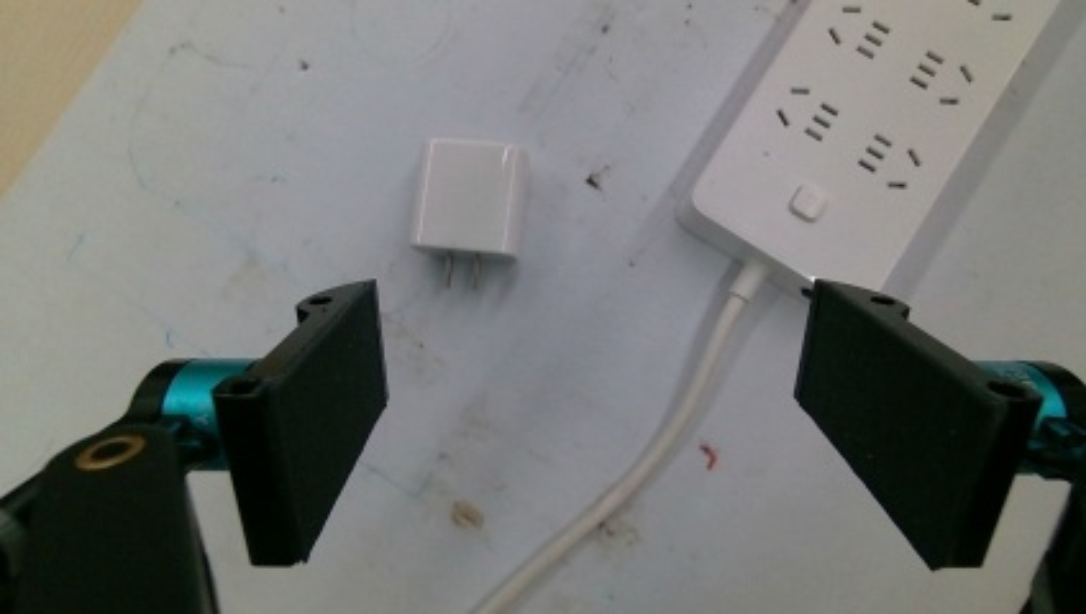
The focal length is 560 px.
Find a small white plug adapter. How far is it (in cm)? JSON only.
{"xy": [472, 185], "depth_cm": 24.1}
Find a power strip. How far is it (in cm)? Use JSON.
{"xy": [864, 111], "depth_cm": 22.8}
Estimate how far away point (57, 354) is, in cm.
26.3
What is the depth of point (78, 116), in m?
0.275
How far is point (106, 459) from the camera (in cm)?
6.5
